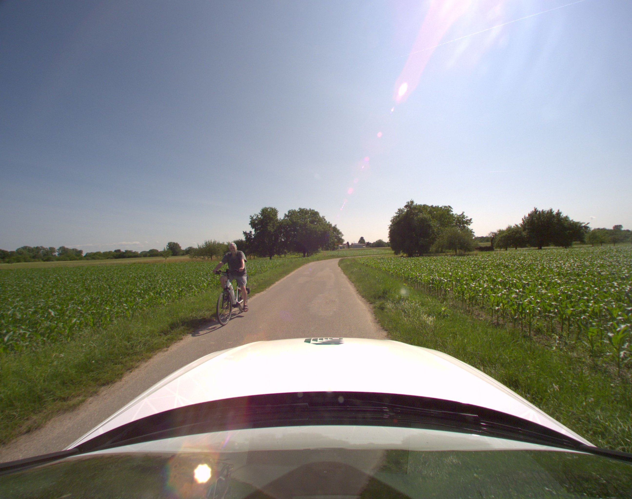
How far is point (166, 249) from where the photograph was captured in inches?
2473

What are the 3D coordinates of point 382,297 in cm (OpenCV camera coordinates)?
(172, 134, 657)

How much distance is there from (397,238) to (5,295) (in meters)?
42.9

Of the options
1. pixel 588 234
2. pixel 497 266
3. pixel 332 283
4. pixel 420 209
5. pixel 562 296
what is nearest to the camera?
pixel 562 296

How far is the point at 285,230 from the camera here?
5646cm

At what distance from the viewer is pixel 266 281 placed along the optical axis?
11.5 metres

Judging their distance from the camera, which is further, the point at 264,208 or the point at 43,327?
the point at 264,208

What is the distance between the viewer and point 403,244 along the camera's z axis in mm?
41453

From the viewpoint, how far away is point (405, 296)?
5.79 meters

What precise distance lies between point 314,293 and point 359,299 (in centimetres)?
173

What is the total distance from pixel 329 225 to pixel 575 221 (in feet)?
180

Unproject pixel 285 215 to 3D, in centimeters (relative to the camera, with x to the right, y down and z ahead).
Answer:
(-903, -820, 6084)

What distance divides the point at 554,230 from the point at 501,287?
61.8 metres

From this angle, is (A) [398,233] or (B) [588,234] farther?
(B) [588,234]

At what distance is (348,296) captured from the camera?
7674 millimetres

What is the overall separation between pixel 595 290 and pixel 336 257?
128 ft

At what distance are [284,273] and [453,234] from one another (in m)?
29.6

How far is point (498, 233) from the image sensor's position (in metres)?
60.9

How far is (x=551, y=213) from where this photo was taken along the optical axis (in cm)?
5027

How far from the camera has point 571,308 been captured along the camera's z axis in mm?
5138

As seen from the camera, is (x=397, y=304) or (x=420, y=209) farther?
(x=420, y=209)

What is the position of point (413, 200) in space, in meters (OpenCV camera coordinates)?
(16.49, -8.30, 41.87)

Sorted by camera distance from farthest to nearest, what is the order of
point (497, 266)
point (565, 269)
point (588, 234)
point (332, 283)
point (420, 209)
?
point (588, 234) → point (420, 209) → point (497, 266) → point (565, 269) → point (332, 283)
